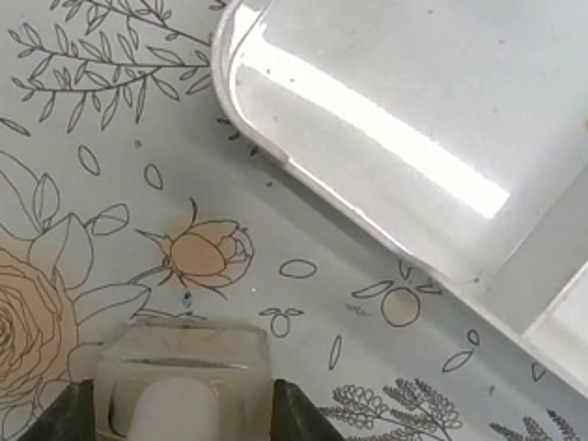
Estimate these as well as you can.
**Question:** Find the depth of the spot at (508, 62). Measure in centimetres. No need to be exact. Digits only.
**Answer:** 17

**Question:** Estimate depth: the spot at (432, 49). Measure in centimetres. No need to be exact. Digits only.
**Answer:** 17

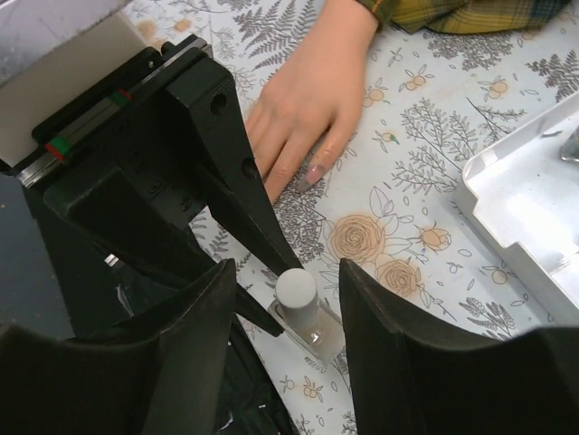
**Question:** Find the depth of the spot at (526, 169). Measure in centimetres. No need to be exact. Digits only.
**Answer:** 25

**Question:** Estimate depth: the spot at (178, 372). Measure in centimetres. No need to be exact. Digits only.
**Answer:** 8

